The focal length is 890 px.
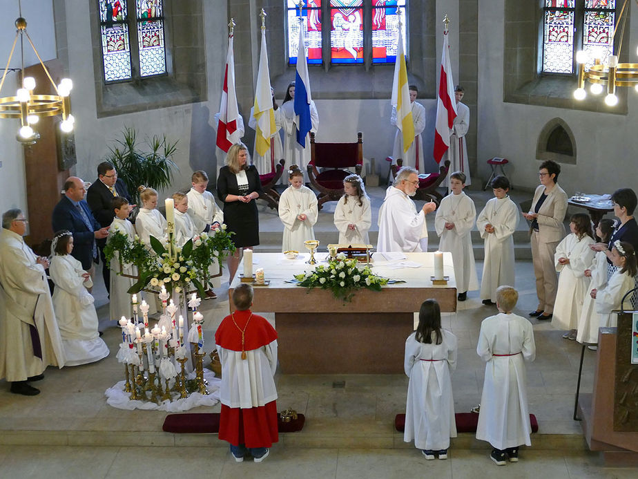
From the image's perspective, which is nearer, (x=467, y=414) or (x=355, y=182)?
(x=467, y=414)

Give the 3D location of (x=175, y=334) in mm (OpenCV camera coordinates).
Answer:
(-1233, 820, 7633)

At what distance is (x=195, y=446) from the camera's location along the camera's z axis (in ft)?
23.9

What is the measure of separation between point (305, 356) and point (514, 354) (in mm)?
2273

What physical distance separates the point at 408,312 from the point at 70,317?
3.27 m

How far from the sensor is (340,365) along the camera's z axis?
8.33 meters

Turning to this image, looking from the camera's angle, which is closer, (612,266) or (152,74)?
(612,266)

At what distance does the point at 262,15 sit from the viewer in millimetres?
13477

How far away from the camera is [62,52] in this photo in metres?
12.1

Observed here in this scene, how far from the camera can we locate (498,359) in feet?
22.2

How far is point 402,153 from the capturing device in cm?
1506

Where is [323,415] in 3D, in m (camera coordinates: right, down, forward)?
(0.04, 1.49, 7.50)

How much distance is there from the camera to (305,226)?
34.7ft

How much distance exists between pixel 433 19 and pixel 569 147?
3.22 metres

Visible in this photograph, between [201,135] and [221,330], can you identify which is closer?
[221,330]

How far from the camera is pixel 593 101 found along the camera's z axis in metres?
13.4

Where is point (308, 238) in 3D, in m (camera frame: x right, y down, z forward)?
(-0.12, -0.01, 10.59)

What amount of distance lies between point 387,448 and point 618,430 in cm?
180

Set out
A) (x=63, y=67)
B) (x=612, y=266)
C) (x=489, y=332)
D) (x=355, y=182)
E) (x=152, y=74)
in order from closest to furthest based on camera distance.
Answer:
1. (x=489, y=332)
2. (x=612, y=266)
3. (x=355, y=182)
4. (x=63, y=67)
5. (x=152, y=74)

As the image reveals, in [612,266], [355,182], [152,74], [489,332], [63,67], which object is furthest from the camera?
[152,74]

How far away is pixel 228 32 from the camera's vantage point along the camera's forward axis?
49.2 ft

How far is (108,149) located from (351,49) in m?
5.00

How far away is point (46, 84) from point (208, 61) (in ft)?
14.4
